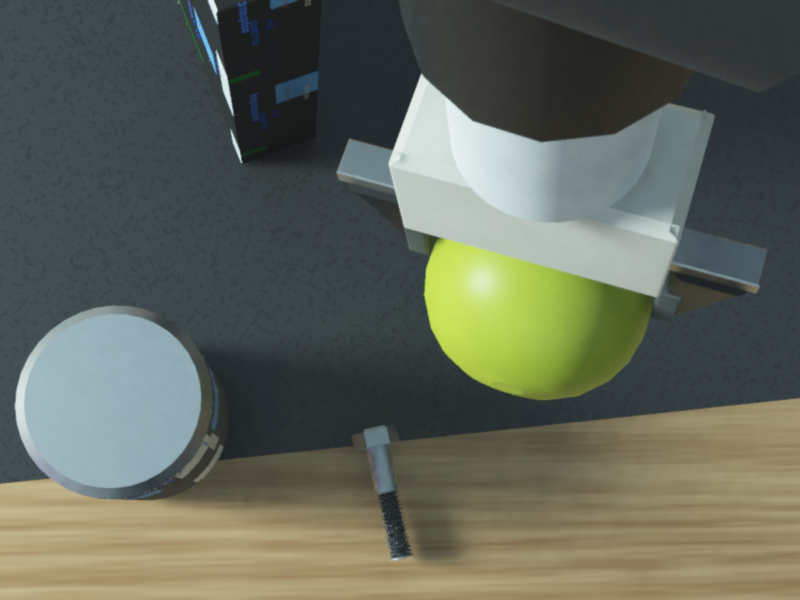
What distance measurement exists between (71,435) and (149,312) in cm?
5.5

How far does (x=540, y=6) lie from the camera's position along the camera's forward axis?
0.519ft

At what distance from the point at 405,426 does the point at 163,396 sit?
150 millimetres

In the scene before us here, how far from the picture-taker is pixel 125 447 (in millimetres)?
429

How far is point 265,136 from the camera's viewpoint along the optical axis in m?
0.54

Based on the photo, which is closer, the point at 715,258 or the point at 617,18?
the point at 617,18

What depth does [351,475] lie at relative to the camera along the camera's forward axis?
544mm

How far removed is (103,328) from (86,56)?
0.19m

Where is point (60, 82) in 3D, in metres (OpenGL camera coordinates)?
(-0.168, 0.108, -0.565)

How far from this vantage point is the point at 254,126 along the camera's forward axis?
518 millimetres

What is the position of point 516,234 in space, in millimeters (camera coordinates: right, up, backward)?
(30, 17, -294)

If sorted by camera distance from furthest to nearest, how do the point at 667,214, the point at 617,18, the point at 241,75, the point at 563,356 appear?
the point at 241,75, the point at 563,356, the point at 667,214, the point at 617,18

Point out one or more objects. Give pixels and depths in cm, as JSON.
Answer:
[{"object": "bolt", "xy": [385, 484], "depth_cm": 52.9}]

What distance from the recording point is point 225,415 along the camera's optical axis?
0.51 m

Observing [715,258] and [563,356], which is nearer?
[715,258]

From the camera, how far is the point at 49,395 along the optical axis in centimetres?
43.0

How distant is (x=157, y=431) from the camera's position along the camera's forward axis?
431 millimetres

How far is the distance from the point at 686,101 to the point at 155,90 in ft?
0.89
